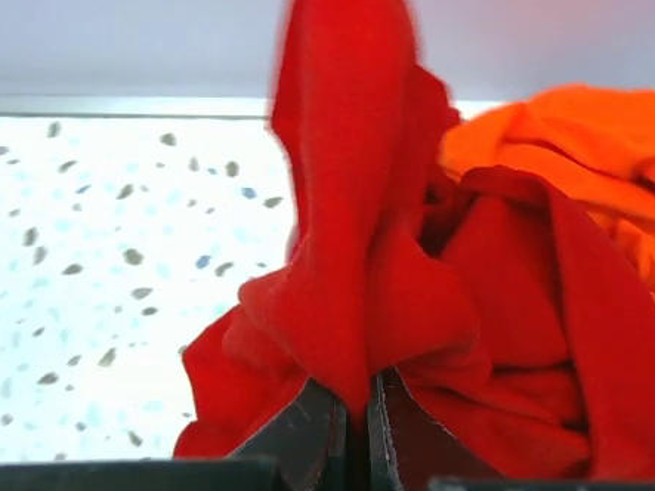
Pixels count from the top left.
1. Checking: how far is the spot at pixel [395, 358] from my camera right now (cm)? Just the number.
12.2
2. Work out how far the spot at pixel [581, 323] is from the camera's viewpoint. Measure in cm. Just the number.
16.1
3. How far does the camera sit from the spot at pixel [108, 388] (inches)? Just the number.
21.4
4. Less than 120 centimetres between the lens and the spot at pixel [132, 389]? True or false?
True
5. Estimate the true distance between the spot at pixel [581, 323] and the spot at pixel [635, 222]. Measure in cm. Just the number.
28.2
